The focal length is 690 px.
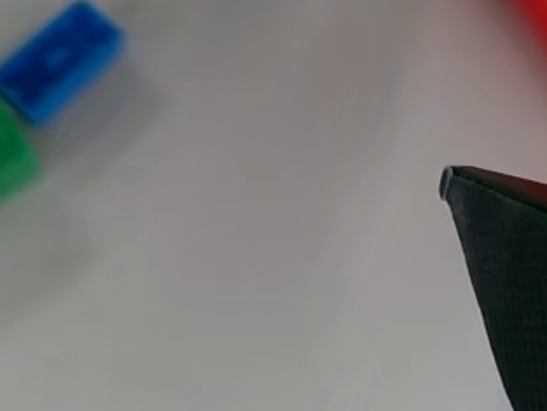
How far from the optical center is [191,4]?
0.662 ft

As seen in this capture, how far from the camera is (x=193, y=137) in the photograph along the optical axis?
0.624 feet

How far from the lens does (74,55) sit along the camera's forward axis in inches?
7.01

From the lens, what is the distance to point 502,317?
3.71 inches

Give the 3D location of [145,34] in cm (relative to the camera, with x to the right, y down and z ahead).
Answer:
(-3.7, -5.0, 19.6)

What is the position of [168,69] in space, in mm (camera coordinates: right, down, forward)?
(-30, -39, 194)

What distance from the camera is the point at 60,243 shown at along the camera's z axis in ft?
0.579

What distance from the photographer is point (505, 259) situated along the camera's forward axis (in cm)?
9.3

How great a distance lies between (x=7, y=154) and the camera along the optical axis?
0.526ft

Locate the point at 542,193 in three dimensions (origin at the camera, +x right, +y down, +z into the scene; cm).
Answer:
(3.3, -0.2, 9.2)

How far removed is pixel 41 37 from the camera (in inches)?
6.95

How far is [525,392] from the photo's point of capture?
3.50 inches
